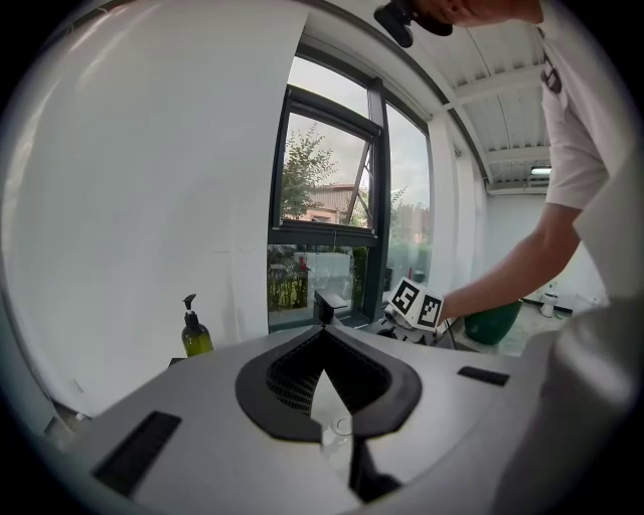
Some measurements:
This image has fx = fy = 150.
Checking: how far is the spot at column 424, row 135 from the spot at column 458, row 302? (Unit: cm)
223
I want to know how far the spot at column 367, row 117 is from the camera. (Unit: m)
0.97
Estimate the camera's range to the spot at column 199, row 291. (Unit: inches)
14
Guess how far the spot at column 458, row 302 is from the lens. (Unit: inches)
10
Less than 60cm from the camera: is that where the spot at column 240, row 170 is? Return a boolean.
true
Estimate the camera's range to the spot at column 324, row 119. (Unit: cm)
78
